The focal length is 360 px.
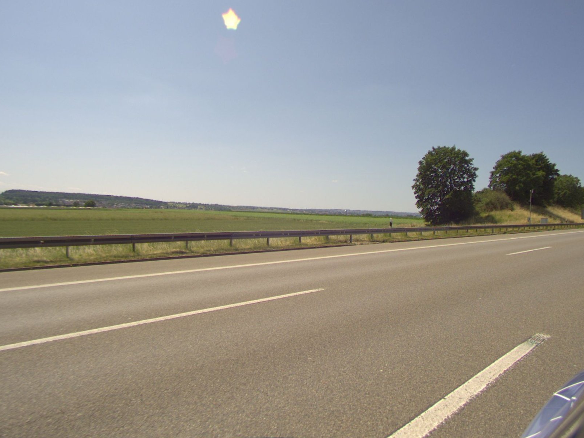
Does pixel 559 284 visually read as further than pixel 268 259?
No

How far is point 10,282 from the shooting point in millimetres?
7631

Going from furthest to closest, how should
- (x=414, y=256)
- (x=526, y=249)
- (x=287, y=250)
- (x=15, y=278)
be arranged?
(x=526, y=249) > (x=287, y=250) > (x=414, y=256) > (x=15, y=278)

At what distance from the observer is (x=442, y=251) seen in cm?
1595

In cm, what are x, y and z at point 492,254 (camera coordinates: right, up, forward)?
(805, -136, 1504)

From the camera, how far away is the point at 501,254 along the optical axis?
14.9m

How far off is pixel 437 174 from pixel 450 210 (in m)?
6.00

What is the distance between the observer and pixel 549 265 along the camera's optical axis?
38.3 ft

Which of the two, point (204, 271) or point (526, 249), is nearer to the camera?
point (204, 271)

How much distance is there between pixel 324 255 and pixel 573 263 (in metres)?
8.01

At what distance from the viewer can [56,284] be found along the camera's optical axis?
295 inches

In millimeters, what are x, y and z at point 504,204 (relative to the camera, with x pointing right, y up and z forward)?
(36197, 2385, 63819)

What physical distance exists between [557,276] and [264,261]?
783 cm

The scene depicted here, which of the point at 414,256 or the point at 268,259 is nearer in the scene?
the point at 268,259

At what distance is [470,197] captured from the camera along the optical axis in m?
58.3

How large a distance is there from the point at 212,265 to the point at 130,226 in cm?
4099

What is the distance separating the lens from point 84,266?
10.1 meters

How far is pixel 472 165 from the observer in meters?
59.7

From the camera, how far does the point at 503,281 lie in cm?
861

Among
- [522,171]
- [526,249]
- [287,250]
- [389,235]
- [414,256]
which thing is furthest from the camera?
[522,171]

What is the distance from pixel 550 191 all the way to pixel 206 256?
81604 millimetres

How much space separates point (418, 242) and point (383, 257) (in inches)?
349

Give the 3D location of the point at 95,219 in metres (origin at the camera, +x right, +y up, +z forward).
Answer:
(-33.67, -0.15, 60.44)
